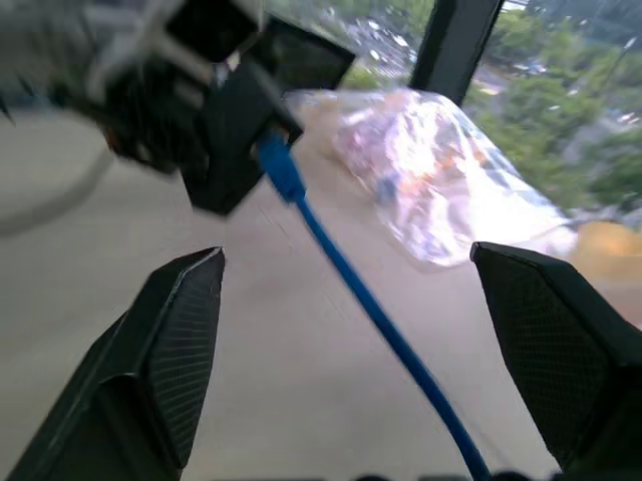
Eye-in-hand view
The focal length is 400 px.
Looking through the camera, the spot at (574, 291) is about 6.9 cm away.
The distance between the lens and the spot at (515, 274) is 8.2 cm.
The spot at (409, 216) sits 45.6 cm from the camera.
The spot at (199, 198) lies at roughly 17.5 cm from the camera.
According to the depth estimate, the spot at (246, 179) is 16.8 cm from the camera.
